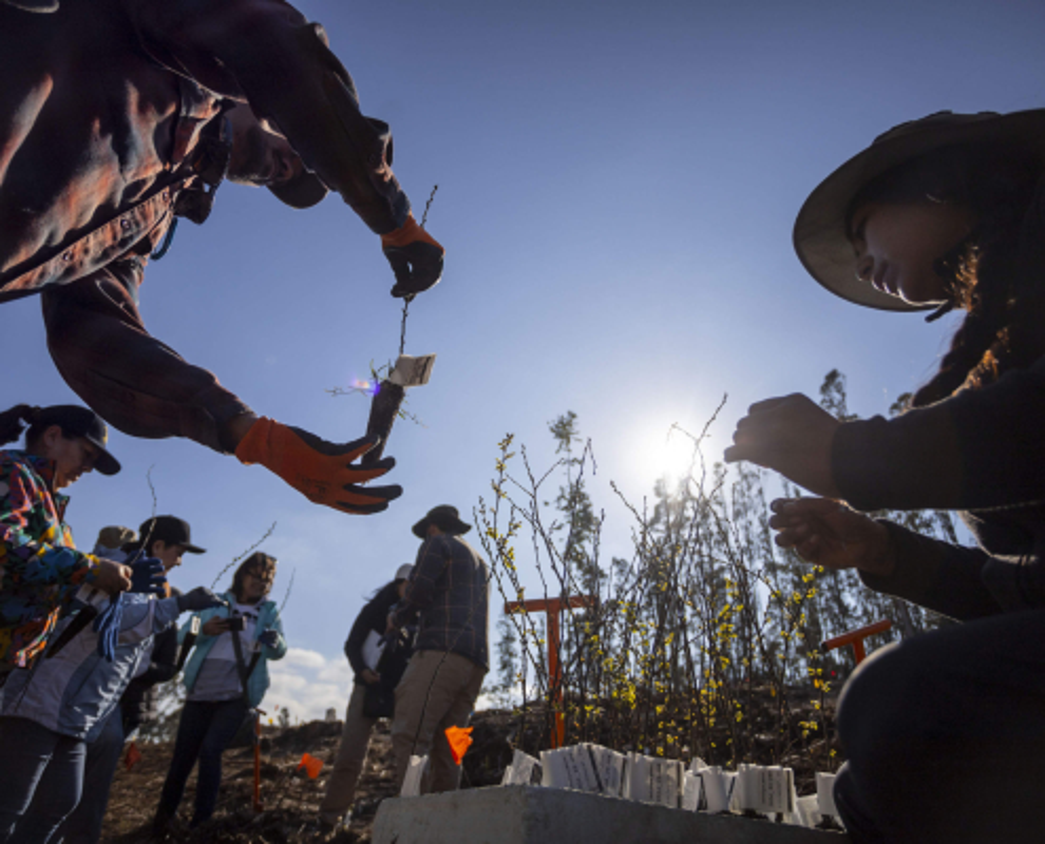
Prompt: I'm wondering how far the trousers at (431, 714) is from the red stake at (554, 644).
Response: 4.0 feet.

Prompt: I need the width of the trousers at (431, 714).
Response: 1.4 feet.

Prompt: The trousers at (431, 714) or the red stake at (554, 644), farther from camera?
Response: The trousers.

